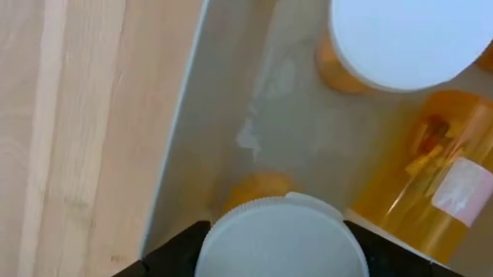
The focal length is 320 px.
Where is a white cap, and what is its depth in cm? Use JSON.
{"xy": [408, 42], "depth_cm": 9.8}
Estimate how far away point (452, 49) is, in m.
0.10
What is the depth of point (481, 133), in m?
0.13
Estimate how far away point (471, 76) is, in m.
0.15
